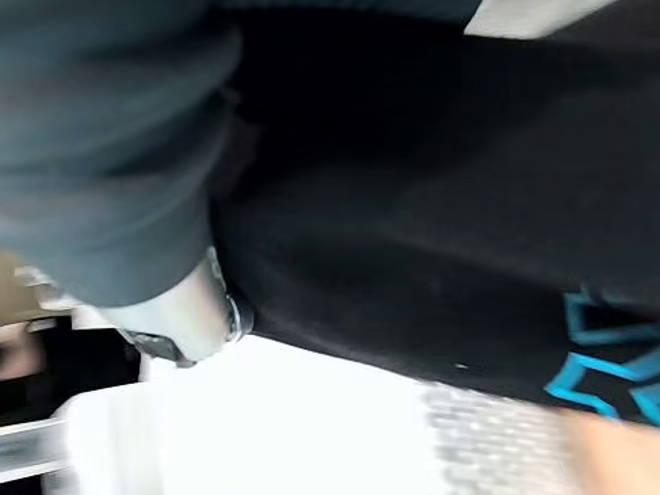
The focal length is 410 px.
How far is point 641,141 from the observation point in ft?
0.233

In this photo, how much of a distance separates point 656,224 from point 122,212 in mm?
84

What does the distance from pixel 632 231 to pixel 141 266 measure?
0.275 ft

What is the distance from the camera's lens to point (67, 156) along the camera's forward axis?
2.02 inches

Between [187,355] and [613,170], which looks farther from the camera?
[187,355]

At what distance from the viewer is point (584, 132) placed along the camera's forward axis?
0.073m

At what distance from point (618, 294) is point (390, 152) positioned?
0.045m

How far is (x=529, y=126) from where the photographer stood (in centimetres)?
7.5

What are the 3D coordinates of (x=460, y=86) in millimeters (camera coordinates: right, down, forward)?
(23, -29, 78)

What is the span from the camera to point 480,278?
0.270 feet

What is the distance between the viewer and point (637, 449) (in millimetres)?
174

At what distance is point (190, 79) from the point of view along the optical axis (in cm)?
5.4

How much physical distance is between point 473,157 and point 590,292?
3.1 centimetres

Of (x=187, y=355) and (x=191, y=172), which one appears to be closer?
(x=191, y=172)

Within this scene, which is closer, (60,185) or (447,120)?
(60,185)

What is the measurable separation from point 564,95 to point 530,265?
0.029 meters

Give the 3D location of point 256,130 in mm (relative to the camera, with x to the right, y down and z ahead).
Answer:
(-16, -25, 87)

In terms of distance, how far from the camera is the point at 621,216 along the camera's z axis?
7.2 cm

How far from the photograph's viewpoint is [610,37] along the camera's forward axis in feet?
0.516

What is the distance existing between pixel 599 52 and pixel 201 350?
0.099 metres

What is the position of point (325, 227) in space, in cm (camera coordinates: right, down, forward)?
(-0.1, -0.4, 8.3)
